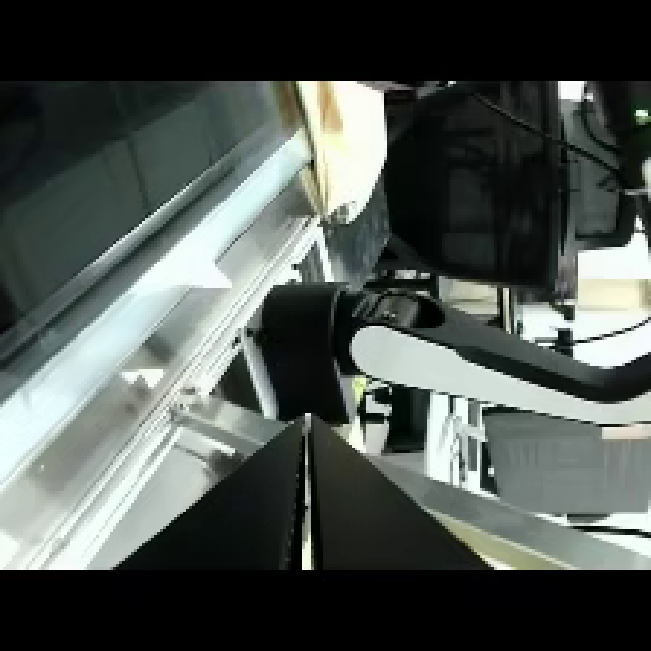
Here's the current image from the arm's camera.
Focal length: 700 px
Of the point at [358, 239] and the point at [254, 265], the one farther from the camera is the point at [358, 239].
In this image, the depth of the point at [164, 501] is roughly 20.3 inches.
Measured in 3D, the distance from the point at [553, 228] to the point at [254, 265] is 39.6 inches.
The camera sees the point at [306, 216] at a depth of 32.4 inches.
